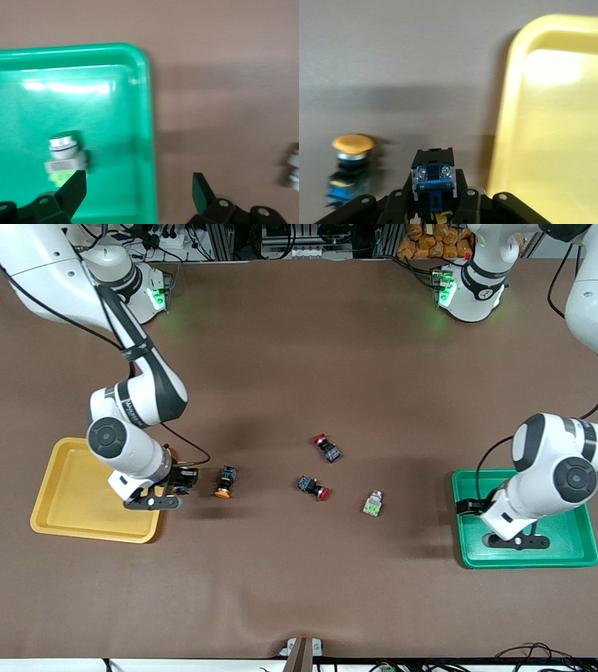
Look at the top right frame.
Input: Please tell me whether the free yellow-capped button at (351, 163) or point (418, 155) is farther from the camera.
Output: The free yellow-capped button at (351, 163)
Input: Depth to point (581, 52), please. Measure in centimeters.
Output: Approx. 18.4 centimeters
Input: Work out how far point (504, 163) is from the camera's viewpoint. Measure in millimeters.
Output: Approx. 180 millimeters
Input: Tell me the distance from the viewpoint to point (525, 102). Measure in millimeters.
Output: Approx. 198 millimeters
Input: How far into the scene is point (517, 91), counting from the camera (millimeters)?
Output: Approx. 168 millimeters
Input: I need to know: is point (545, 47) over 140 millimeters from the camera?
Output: Yes
